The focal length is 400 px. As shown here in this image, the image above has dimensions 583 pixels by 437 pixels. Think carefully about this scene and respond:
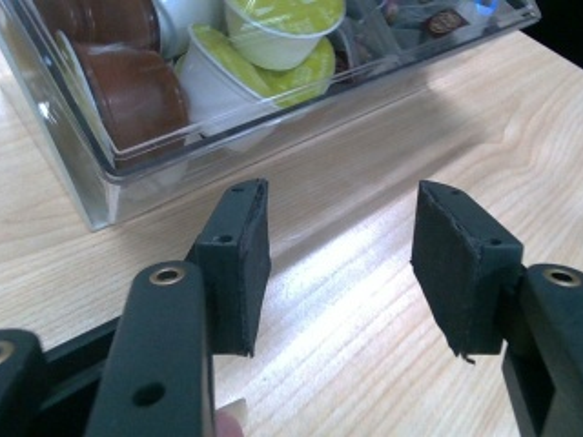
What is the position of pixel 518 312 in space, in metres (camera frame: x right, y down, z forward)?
(0.042, 0.018, 0.071)

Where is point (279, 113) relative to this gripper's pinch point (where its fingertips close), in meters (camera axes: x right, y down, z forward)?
(-0.021, -0.039, 0.029)

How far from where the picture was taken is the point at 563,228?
0.239m

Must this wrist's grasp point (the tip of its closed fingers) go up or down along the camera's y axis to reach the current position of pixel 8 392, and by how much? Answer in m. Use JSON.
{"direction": "down", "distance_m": 0.020}

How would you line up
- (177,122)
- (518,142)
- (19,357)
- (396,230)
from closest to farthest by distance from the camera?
(19,357), (177,122), (396,230), (518,142)

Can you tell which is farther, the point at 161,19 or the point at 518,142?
the point at 518,142

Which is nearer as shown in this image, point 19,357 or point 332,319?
point 19,357

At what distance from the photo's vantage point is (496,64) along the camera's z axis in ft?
1.142

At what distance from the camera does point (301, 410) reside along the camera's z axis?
15.8 cm

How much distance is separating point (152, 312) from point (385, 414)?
0.130m

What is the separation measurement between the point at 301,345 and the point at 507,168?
194 millimetres

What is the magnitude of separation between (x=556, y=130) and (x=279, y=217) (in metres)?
0.248

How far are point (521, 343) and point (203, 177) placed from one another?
17.0 centimetres

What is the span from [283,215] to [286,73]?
0.236 ft

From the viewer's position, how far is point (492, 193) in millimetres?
248

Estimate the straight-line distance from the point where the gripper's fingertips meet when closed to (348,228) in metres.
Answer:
0.104

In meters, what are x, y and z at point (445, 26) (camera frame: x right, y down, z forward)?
(0.083, -0.104, 0.207)

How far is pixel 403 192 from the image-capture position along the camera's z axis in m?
0.236

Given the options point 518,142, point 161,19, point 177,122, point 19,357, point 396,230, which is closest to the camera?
point 19,357

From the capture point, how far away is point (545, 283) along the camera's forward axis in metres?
0.066

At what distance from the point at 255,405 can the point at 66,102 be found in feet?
0.407

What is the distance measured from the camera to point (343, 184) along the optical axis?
0.760ft

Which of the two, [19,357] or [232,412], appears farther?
[232,412]

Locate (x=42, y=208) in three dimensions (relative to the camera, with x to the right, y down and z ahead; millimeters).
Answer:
(-117, -5, 193)

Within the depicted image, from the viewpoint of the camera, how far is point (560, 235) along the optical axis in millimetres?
235

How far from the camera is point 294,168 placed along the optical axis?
23.3cm

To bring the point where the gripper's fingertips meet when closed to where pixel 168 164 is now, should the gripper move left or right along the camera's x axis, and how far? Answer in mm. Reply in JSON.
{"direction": "left", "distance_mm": 55}
